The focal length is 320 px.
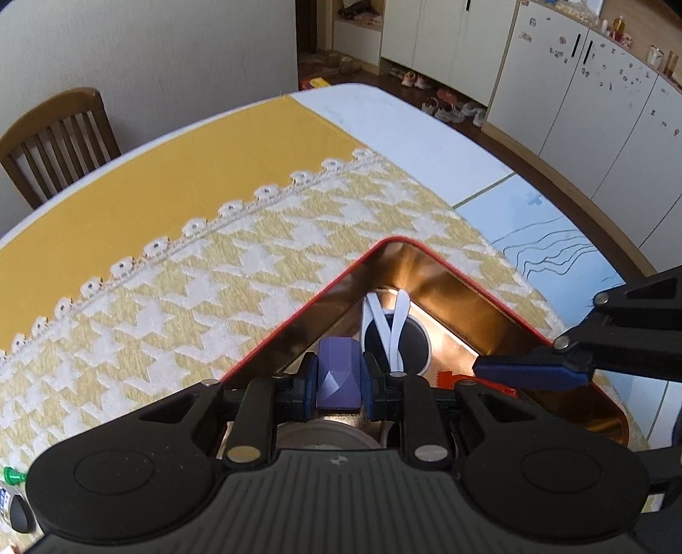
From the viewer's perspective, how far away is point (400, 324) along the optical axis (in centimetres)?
16.9

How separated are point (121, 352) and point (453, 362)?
0.734 feet

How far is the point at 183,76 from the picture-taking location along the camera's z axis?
0.76m

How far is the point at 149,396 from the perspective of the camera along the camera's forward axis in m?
0.17

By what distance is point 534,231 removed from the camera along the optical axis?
263 millimetres

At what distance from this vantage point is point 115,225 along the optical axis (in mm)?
245

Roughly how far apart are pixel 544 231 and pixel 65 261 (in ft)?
1.53

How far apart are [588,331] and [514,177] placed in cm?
27.1

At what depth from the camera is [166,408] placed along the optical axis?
0.251 ft

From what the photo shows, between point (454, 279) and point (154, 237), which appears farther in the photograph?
point (154, 237)

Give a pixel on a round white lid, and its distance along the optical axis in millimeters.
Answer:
(324, 435), 140 millimeters

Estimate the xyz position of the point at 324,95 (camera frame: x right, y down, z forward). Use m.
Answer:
(-0.018, -0.257, 0.381)

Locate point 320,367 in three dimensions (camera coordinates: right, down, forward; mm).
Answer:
(-8, 39, 145)

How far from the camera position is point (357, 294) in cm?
18.3

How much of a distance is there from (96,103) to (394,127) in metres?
0.70

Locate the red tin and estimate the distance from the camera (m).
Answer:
(397, 241), 0.162 m

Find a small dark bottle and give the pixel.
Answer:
(15, 509)

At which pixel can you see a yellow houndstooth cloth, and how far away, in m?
(213,277), 0.219 m

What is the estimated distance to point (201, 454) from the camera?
0.06m

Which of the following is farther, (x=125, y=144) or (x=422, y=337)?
(x=125, y=144)

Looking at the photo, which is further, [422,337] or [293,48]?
[293,48]

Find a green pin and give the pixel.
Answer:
(13, 475)

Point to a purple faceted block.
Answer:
[339, 379]
